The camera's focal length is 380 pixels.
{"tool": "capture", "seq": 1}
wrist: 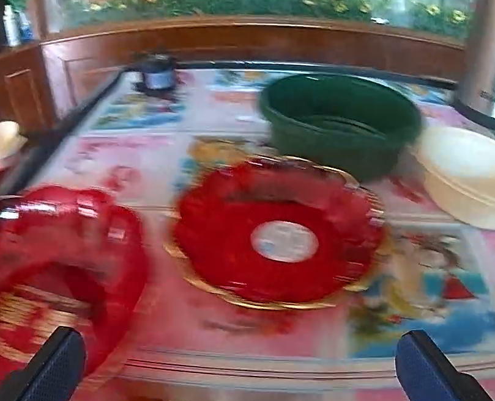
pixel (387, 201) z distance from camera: 33 centimetres
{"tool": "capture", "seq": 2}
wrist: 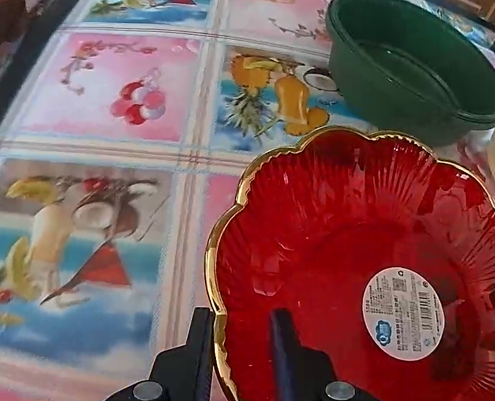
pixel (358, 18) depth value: 32 centimetres
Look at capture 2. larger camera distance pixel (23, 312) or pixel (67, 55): pixel (67, 55)
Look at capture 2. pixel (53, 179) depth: 22 centimetres
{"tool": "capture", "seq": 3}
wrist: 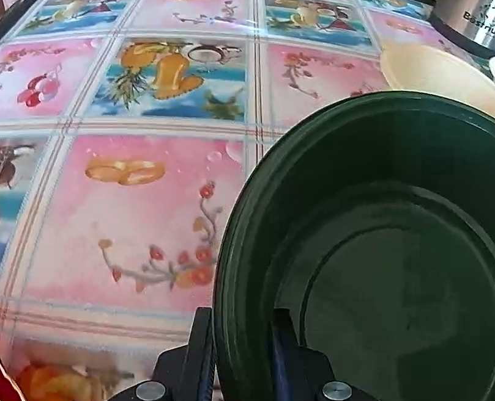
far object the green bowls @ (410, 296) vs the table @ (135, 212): the table
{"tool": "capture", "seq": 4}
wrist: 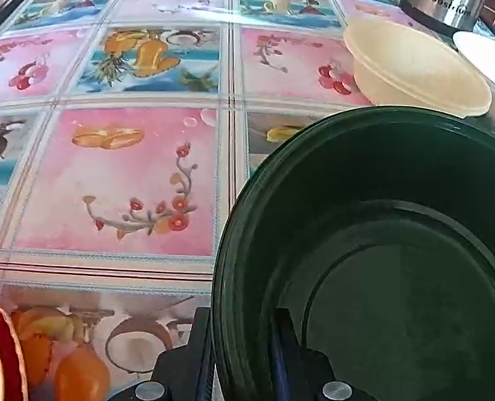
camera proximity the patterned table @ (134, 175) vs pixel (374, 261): pixel (374, 261)
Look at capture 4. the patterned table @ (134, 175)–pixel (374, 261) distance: 15 centimetres
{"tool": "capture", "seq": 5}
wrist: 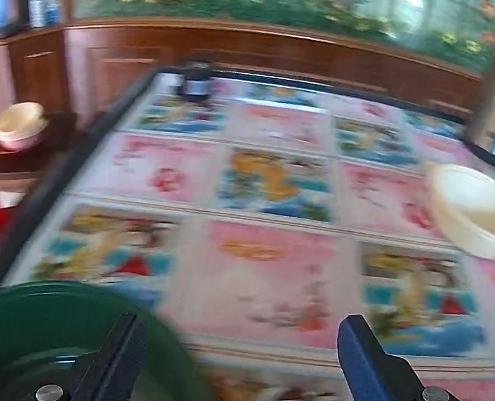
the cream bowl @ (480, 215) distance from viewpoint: 41 centimetres
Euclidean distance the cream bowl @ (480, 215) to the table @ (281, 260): 28 centimetres
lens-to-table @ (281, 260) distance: 33 centimetres
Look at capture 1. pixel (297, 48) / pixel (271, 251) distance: 110 centimetres
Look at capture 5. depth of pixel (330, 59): 125 centimetres
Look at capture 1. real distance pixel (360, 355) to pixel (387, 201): 17 centimetres
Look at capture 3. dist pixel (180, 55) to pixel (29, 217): 20 centimetres
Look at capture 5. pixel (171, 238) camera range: 34 centimetres
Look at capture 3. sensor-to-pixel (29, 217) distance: 21 centimetres
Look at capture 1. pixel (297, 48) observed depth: 121 centimetres
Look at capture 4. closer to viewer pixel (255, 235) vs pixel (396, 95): pixel (255, 235)
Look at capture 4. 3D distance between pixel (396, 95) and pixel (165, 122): 17 centimetres
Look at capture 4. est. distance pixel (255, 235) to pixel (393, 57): 31 centimetres
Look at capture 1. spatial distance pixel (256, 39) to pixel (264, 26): 5 centimetres
